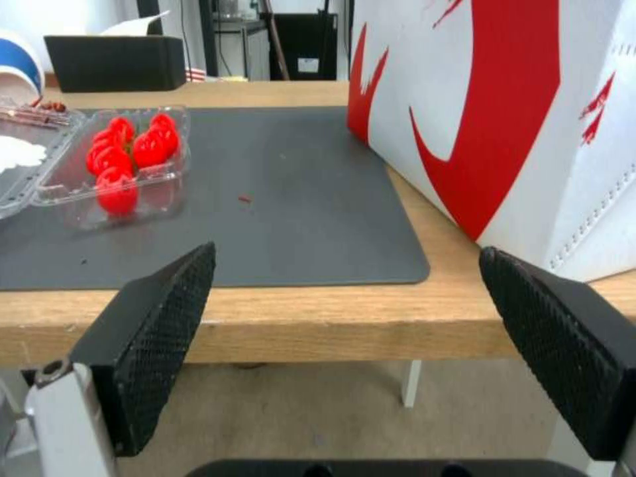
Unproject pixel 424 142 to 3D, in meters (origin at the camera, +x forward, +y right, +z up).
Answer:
(0.252, 0.084, 0.058)

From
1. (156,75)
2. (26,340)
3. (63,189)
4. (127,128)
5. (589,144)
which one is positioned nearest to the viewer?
(589,144)

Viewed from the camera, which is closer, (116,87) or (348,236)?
(348,236)

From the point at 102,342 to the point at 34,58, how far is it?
63.7 centimetres

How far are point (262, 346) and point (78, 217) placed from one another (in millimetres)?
165

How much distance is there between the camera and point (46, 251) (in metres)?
0.230

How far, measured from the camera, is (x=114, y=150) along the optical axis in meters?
0.290

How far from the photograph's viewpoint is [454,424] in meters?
1.046

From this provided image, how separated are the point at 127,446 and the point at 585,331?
0.112 metres

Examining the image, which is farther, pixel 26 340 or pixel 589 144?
pixel 26 340

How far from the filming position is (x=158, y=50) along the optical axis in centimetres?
64.6

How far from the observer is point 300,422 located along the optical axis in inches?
41.30

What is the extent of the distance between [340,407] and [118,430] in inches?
42.95

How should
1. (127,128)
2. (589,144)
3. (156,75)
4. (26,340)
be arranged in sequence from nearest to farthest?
(589,144) → (26,340) → (127,128) → (156,75)

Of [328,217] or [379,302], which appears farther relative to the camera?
[328,217]

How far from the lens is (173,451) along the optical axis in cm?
97.5

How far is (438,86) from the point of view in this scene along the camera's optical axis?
22.5 cm

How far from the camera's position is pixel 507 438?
3.318 ft

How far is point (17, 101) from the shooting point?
1.445 ft

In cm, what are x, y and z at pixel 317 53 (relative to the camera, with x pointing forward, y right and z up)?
(259.3, -0.8, 113.9)

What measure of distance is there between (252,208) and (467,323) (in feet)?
0.586

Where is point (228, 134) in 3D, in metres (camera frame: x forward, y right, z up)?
(0.434, -0.122, 0.107)

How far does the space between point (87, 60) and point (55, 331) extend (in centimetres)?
63.7
